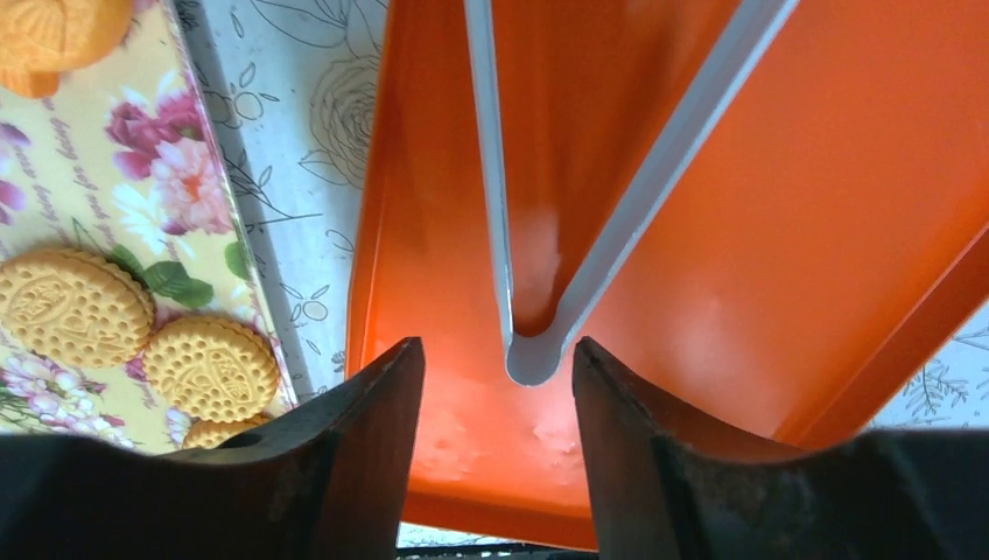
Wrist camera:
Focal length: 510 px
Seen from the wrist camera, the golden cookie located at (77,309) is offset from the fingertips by 14 centimeters left.
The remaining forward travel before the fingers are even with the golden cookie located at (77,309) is 2 centimeters.
